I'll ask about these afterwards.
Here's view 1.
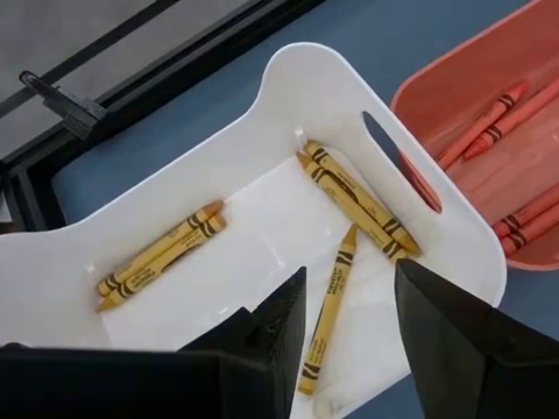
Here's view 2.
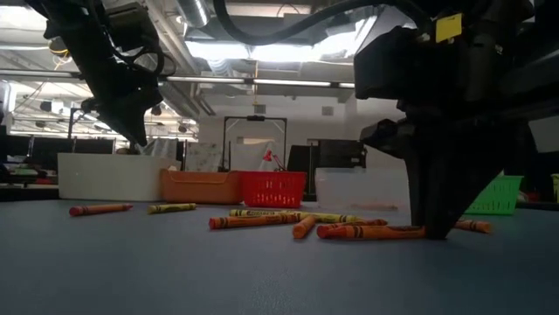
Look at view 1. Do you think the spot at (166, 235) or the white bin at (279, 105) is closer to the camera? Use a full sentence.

Between the spot at (166, 235) and the white bin at (279, 105), the one that comes first in depth is the white bin at (279, 105).

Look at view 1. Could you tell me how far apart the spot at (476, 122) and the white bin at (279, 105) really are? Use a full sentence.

The white bin at (279, 105) lies at a distance from the spot at (476, 122) of about 4.5 inches.

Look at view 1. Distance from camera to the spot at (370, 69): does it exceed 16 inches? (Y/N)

N

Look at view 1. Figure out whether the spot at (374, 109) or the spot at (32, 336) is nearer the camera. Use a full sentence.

Of the spot at (32, 336) and the spot at (374, 109), the shallower in depth is the spot at (374, 109).

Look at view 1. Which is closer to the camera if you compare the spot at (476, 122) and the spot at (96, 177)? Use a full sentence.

The nearer to the camera, of the spot at (476, 122) and the spot at (96, 177), is the spot at (476, 122).

